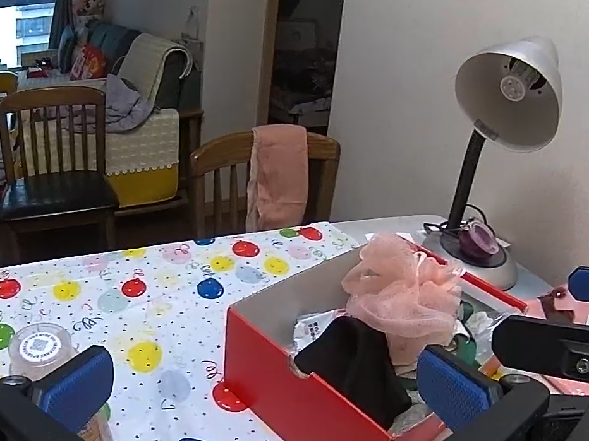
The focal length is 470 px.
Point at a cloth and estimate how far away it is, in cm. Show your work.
Pixel: (279, 162)
Edge pixels: (250, 176), (308, 177)
Apparent span = √((308 − 250)² + (177 − 176)²) = 58 px
Real span ≈ 15.8 cm
Depth = focal length × real span ÷ apparent span = 470 × 15.8 ÷ 58 = 128.0 cm
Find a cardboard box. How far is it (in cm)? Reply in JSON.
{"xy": [328, 429], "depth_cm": 38.1}
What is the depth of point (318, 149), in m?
1.284
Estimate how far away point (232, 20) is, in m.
2.049
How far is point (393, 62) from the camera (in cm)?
105.9
